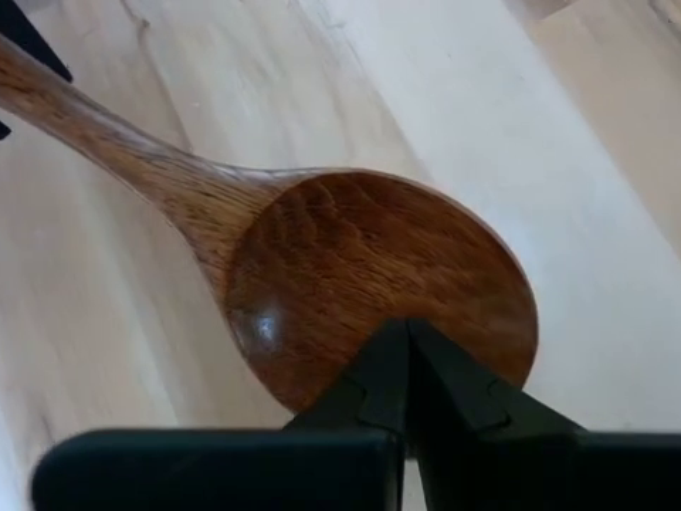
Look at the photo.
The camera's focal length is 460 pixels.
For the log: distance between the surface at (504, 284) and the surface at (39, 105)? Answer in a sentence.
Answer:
As the crow flies, the surface at (504, 284) to the surface at (39, 105) is 0.102 metres.
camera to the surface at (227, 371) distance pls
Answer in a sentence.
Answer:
The depth of the surface at (227, 371) is 0.119 metres.
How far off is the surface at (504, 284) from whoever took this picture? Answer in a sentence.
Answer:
Looking through the camera, the surface at (504, 284) is about 0.098 metres away.
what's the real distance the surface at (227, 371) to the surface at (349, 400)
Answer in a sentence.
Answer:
Measured point to point, the surface at (227, 371) and the surface at (349, 400) are 0.062 metres apart.
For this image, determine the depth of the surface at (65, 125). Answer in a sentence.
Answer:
In camera coordinates, the surface at (65, 125) has a depth of 0.095 metres.
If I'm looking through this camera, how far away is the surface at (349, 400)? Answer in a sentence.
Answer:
Measured from the camera, the surface at (349, 400) is 0.065 metres away.
